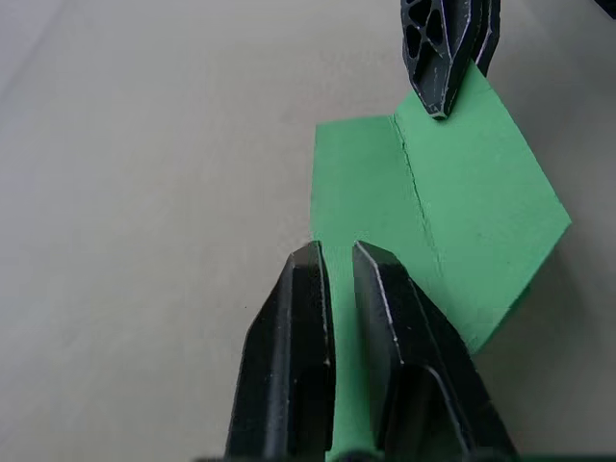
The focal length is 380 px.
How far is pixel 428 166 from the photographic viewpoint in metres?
0.133

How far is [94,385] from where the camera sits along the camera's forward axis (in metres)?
0.098

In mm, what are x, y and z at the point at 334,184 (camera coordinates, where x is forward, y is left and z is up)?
(139, -9, 17)

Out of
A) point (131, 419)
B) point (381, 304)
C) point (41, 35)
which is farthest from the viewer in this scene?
point (41, 35)

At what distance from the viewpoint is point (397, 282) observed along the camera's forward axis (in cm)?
7.4

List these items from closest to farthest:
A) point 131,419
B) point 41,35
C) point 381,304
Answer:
point 381,304 → point 131,419 → point 41,35

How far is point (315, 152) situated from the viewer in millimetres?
155

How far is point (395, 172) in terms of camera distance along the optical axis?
140 millimetres

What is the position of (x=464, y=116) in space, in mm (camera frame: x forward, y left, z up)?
(127, -52, 38)

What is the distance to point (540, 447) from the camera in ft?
0.300

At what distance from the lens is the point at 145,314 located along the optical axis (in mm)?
111

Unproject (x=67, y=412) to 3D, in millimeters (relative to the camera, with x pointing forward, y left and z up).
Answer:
(95, 61, -46)

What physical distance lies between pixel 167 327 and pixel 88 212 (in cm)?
5.7

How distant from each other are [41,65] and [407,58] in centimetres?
17.3

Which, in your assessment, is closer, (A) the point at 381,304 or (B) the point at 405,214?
(A) the point at 381,304

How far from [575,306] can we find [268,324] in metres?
0.097

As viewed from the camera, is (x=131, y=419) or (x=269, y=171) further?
(x=269, y=171)

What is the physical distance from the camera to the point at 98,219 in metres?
0.131

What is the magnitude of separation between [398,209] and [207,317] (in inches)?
2.81

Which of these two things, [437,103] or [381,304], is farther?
[437,103]

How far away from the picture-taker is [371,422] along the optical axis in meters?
0.073

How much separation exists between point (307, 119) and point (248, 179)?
41 mm

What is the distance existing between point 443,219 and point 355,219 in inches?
1.11
